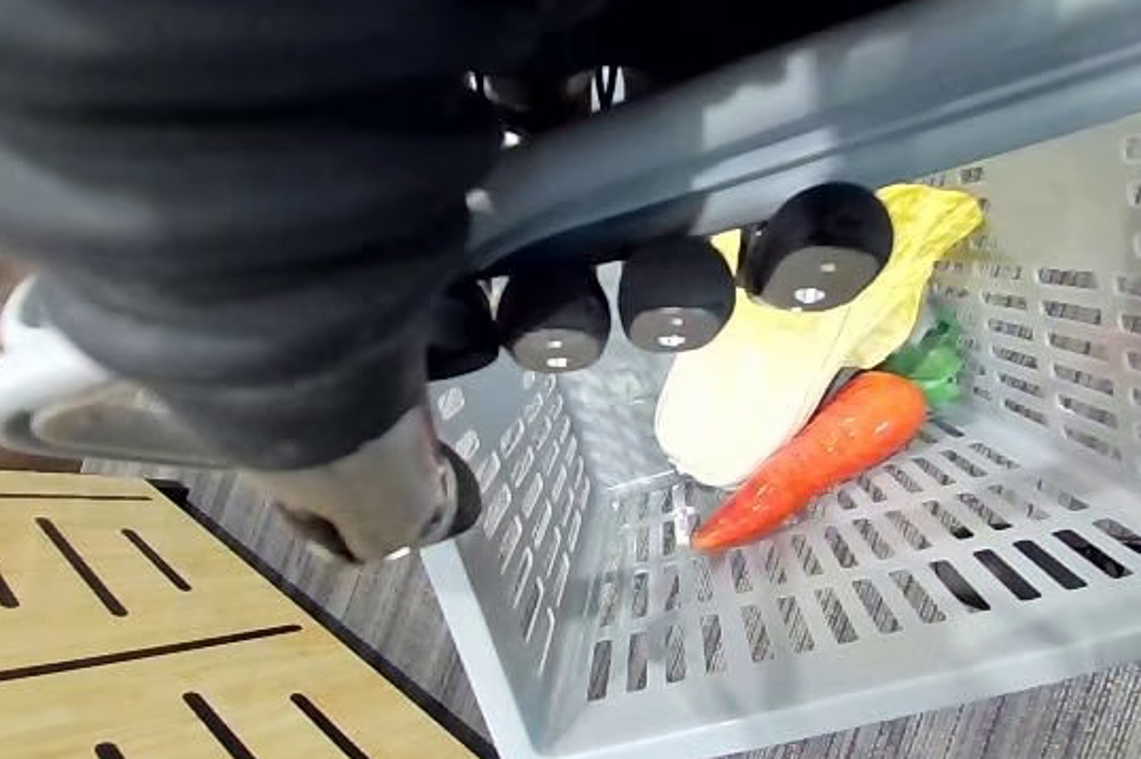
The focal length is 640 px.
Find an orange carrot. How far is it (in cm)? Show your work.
Position in the image: (870, 420)
Edge pixels: (741, 542), (910, 382)
Span in the image = √((910 - 741)² + (542 - 382)²) = 233 px
Actual span ≈ 11.5 cm
Distance from the camera = focal length × actual span / span in the image = 640 × 11.5 / 233 = 31.6 cm
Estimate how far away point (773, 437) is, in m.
0.33
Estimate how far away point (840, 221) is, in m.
0.09
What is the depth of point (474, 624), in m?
0.24
